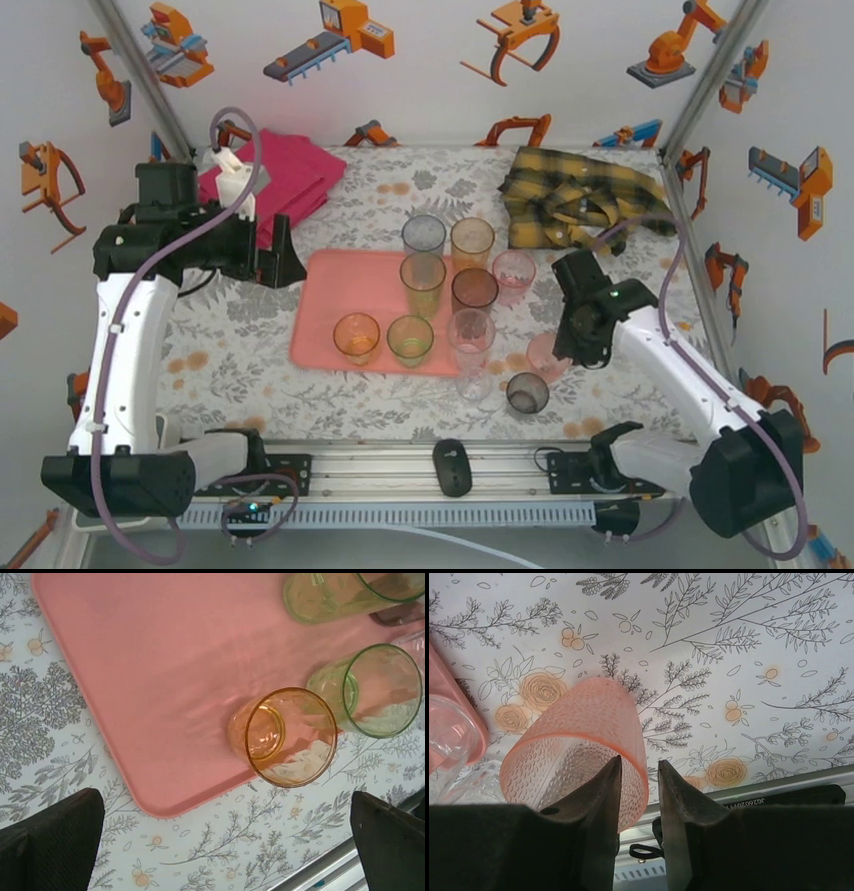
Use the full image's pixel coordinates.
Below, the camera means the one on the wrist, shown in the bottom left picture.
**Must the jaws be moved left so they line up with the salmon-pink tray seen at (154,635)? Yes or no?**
yes

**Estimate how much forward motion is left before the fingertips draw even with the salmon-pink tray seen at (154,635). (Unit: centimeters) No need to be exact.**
That'd be 25 centimeters.

